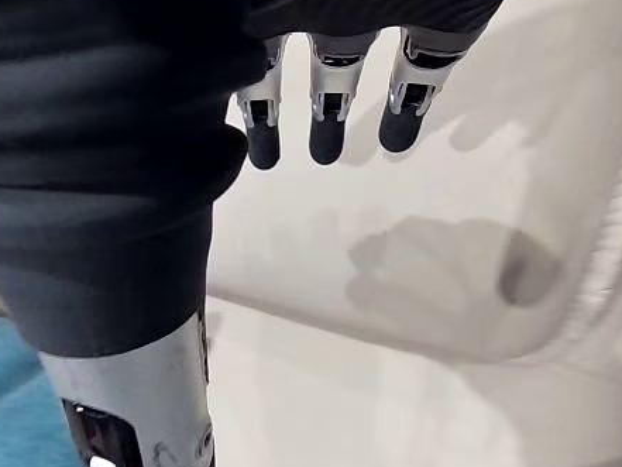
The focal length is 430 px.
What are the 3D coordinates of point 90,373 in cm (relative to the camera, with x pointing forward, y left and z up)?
(6.3, 3.4, -2.2)

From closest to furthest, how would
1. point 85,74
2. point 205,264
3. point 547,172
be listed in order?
point 85,74 → point 205,264 → point 547,172

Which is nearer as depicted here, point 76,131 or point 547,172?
point 76,131

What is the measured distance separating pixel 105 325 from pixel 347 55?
10.4cm

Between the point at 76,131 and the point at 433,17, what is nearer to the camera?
the point at 76,131

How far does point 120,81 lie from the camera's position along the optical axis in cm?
4.2

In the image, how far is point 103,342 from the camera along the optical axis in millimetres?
60

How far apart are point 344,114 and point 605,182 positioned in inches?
3.97

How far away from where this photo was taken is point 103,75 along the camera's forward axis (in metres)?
0.042

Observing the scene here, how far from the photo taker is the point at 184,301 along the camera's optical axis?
68mm

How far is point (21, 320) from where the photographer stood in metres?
0.061

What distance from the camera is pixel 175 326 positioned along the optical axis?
68 mm

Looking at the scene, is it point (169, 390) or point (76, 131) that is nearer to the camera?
point (76, 131)

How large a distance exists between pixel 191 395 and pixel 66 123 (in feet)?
0.179

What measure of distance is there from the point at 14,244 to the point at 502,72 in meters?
0.185

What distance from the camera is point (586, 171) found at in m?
0.173

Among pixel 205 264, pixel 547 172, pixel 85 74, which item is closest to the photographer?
pixel 85 74

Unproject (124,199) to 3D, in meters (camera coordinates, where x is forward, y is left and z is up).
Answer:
(0.050, 0.023, 0.004)

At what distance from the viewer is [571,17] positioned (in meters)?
0.173

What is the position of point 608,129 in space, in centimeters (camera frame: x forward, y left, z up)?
(17.2, -11.0, 3.9)

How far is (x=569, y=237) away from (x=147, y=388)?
16.7cm

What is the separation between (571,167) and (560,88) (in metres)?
0.031

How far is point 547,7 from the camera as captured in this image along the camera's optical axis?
0.176m
